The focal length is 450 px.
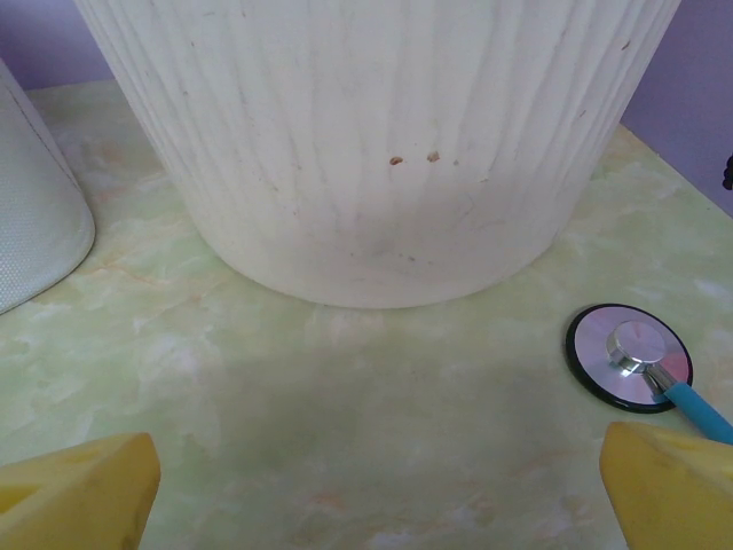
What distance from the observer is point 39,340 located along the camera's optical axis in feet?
0.623

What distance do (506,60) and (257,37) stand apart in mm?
60

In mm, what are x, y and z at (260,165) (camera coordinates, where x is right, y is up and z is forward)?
(-33, 33, 134)

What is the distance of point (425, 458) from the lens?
0.503 feet

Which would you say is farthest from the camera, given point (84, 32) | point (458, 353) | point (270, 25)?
point (84, 32)

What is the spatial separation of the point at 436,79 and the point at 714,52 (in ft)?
0.957

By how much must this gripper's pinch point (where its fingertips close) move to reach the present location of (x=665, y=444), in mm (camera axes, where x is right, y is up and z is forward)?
(51, 7, -15)

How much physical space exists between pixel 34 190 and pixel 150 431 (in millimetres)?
115

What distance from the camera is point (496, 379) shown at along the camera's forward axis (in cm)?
17.1

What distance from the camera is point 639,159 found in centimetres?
25.9

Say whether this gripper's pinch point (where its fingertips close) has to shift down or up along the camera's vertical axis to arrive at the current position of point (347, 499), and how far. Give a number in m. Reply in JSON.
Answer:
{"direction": "down", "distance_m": 0.037}

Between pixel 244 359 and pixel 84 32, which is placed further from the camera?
pixel 84 32

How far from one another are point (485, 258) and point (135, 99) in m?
0.137

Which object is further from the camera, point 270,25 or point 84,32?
point 84,32

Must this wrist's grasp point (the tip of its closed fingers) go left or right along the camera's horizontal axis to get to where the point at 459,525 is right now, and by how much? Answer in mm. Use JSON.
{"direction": "right", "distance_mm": 27}

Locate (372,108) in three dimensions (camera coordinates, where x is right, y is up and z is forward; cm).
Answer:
(0.1, 4.3, 11.5)

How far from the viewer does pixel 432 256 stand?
0.547ft

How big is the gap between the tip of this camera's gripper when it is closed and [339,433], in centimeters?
7.1

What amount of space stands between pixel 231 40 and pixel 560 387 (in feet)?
0.515

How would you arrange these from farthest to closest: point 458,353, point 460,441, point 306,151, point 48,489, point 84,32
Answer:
point 84,32
point 458,353
point 460,441
point 306,151
point 48,489

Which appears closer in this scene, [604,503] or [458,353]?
[604,503]

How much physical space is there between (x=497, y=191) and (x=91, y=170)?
24.8 cm

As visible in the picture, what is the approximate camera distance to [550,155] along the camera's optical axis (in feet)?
0.471

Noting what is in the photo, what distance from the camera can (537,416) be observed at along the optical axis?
0.531 ft

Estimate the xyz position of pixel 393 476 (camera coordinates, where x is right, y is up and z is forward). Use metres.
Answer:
(0.008, -0.068, 0.150)

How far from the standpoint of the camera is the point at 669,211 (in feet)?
0.755

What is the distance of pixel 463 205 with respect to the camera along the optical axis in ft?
0.485
